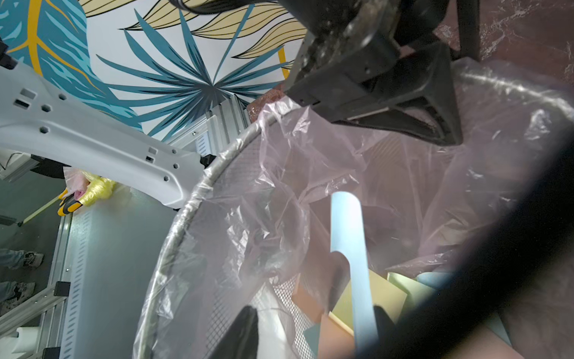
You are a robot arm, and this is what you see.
The spot at pixel (98, 357) or the spot at pixel (249, 339), farther from camera? Return JSON.
Answer: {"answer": "spot at pixel (98, 357)"}
Compared with the spot at pixel (152, 126), is the spot at pixel (346, 43) farther from the camera? Return JSON.
Answer: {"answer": false}
If I'm looking through this camera, how far away is the spot at pixel (211, 91) in mm? Return JSON.
Answer: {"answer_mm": 632}
Note to self: check how much farther the spot at pixel (185, 132) is from the camera than the spot at pixel (391, 18). Answer in mm. Return JSON.
Answer: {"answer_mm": 605}
Estimate how far the spot at pixel (152, 126) lies from the spot at pixel (391, 18) in the physical scene. Answer in mm. Return JSON.
Answer: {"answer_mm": 690}
What's the as-the-crow-flies distance from the spot at pixel (346, 43) to the spot at pixel (249, 339) in mm? Return JSON.
Answer: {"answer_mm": 101}
